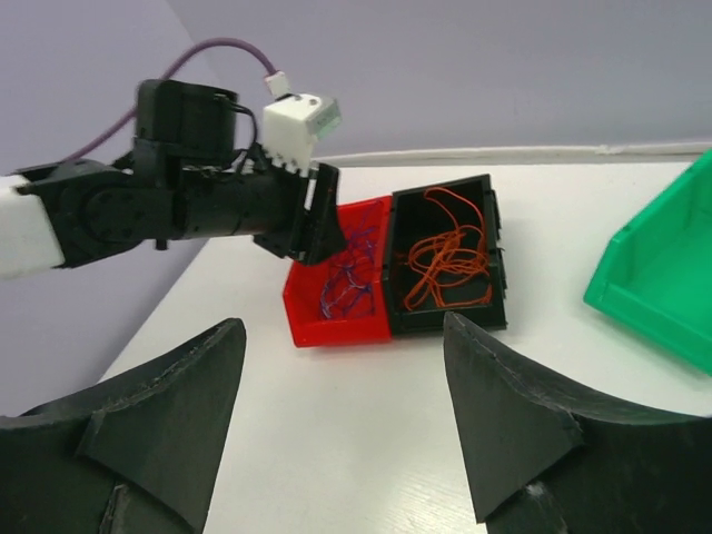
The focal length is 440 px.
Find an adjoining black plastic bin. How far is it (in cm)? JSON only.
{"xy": [418, 219], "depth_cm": 55.8}
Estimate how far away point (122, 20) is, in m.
0.658
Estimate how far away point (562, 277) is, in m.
0.470
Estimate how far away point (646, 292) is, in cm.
42.0
